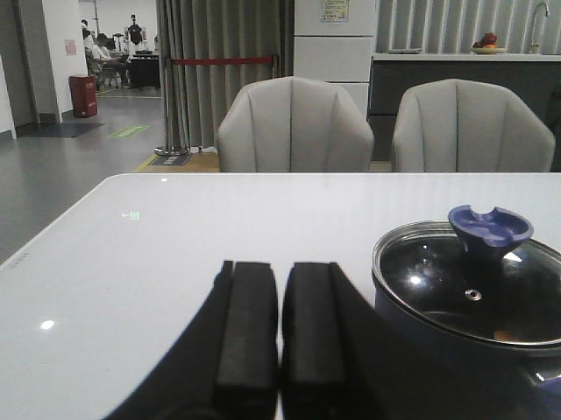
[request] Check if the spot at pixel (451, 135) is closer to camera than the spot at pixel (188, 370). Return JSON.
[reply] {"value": false}
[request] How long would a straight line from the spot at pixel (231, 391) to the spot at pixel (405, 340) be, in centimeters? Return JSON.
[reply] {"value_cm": 3.3}
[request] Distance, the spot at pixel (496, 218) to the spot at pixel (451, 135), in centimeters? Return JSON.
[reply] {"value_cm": 110.4}
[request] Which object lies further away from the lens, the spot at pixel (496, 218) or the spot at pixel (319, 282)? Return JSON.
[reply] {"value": "spot at pixel (496, 218)"}
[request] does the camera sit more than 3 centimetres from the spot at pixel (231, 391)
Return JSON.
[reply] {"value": true}
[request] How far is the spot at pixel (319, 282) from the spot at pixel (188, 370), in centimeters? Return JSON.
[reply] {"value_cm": 4.0}
